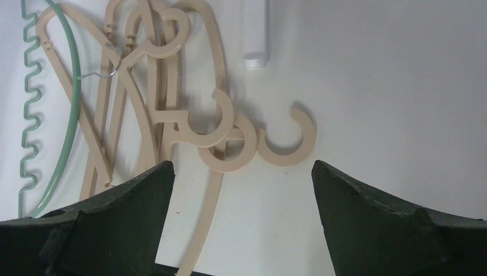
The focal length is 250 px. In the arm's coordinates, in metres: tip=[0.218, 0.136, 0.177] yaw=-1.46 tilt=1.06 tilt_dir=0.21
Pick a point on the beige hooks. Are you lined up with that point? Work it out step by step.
Beige hooks: at (285, 160)
Where the gripper would land if lowered straight down: (268, 172)
Error right in the image ≈ 0.023 m
Error up in the image ≈ 0.016 m
Image right, in the arm's axes = (cos(yaw), sin(yaw)) = (cos(-1.46), sin(-1.46)) = (0.111, -0.994)
Image up, in the arm's axes = (-sin(yaw), cos(yaw)) = (0.994, 0.111)
Move = error right · image right + error up · image up = 0.023 · (0.111, -0.994) + 0.016 · (0.994, 0.111) = (0.018, -0.021) m
New position = tip + move = (0.218, 0.136) + (0.018, -0.021) = (0.236, 0.115) m
Distance to move = √(0.018² + (-0.021)²) = 0.028 m
Lined up (within 0.02 m)? 0.028 ≥ 0.02, so no
